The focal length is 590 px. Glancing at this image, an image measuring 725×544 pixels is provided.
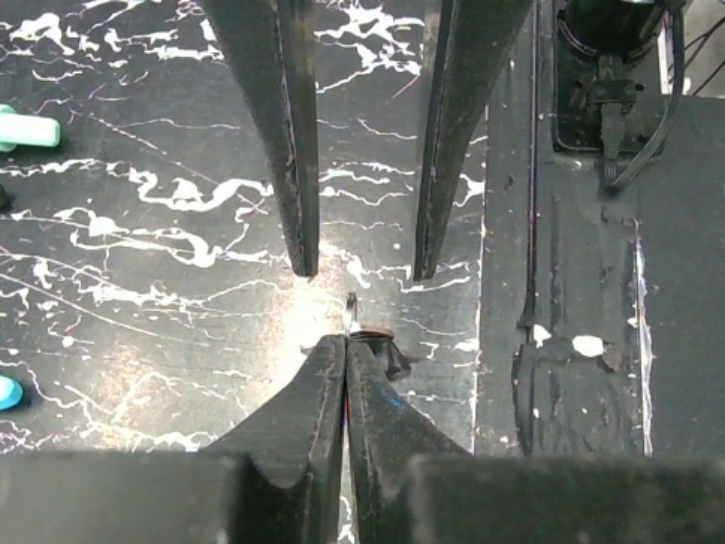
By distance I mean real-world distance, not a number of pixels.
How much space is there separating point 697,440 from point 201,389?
0.288 meters

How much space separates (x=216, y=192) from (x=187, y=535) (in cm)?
38.4

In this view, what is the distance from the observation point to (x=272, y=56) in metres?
0.111

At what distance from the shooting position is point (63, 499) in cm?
3.1

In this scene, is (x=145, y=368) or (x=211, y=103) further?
(x=211, y=103)

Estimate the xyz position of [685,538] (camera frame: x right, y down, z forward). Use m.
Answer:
(0.017, 0.014, 0.031)

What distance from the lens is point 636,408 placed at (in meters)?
0.338

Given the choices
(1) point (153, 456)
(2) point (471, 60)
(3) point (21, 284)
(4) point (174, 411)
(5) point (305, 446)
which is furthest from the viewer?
(3) point (21, 284)

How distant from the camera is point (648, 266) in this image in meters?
0.363

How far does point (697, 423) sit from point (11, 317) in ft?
1.396

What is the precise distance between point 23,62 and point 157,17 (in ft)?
0.358

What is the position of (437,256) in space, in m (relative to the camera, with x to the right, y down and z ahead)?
(0.018, -0.004, 0.144)

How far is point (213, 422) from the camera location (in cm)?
34.6

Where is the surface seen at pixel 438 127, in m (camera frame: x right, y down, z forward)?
(0.016, -0.029, 0.120)

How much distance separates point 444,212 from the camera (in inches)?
5.33

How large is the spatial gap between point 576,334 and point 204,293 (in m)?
0.233

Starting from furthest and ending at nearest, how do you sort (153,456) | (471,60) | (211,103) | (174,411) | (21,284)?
1. (211,103)
2. (21,284)
3. (174,411)
4. (471,60)
5. (153,456)

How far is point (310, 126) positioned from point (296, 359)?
0.784 feet

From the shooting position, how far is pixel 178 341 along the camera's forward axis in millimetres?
364

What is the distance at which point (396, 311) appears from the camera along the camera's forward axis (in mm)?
363

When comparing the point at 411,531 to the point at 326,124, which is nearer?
the point at 411,531

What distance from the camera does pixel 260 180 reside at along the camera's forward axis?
0.399 m
